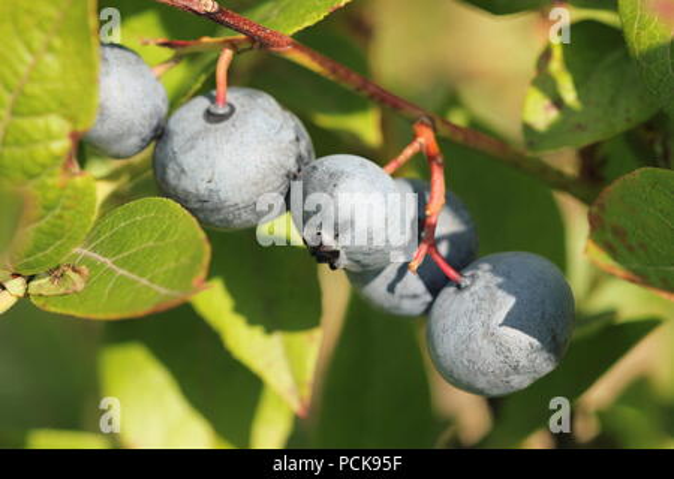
**Guess how far the blueberry @ (231, 156) is from the lens. Answer in centimeters. Tell me briefly.**
Approximately 10.6 centimetres.

**Guess how far the cluster of blueberries is from the lens. Answer in centimeters. Tell me briefly.**
Approximately 10.7 centimetres.

**Guess how far the spot at pixel (429, 297) is from the lens. Answer in centimeters. Tell me briefly.**
Approximately 11.5 centimetres.

**Guess how far the spot at pixel (256, 359) is from the lens. Answer in centimeters. Tell me briefly.**
Approximately 12.4 centimetres.

**Guess how far the spot at pixel (180, 163) is from the lens. Answer in centimeters. Tell me briefly.**
Approximately 10.7 centimetres.

**Guess how far the spot at pixel (605, 27) is from the lens. Answer in centimeters. Tell me briefly.**
Approximately 12.4 centimetres.

